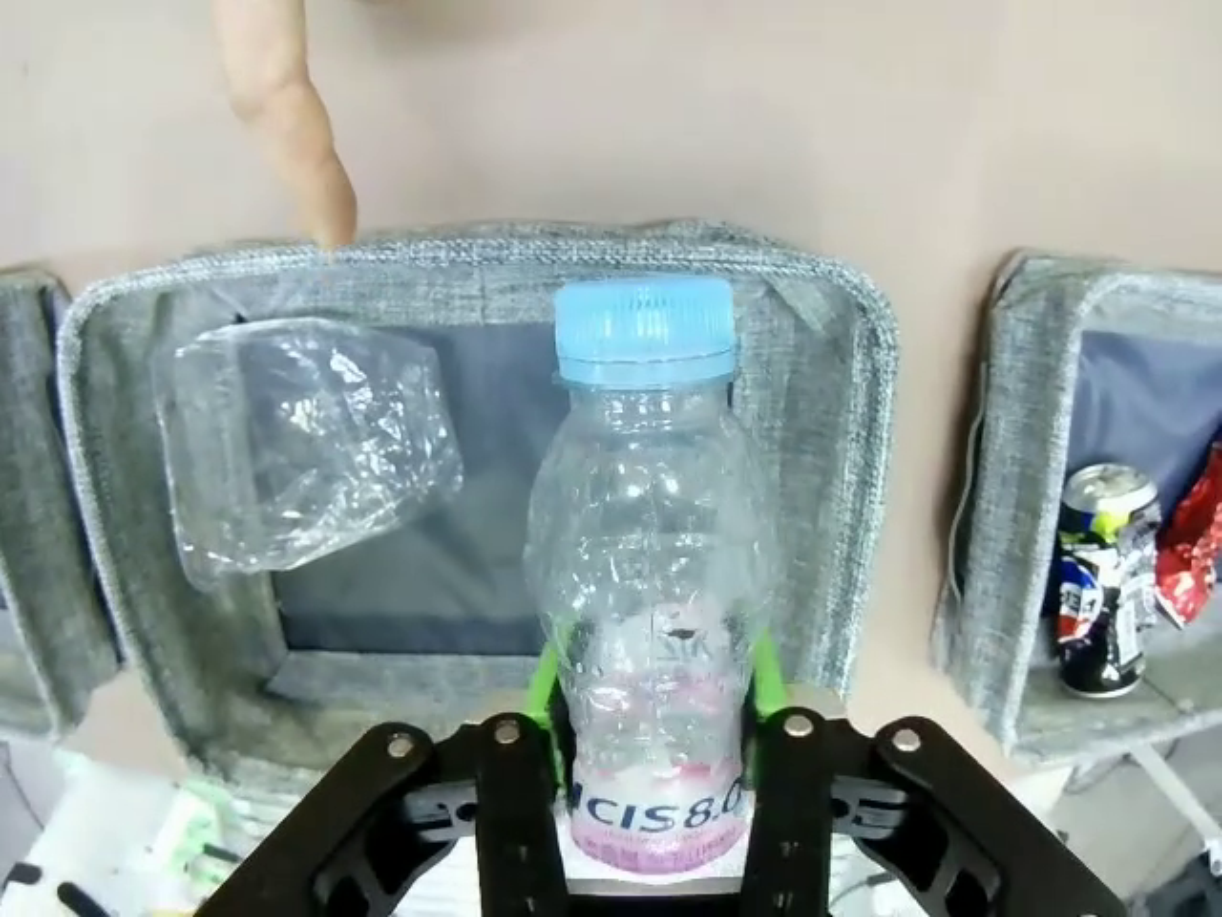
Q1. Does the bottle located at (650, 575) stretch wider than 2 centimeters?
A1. yes

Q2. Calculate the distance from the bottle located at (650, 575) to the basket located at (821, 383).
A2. That's roughly 16.7 centimeters.

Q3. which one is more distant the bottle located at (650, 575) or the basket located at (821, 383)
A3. I think the basket.

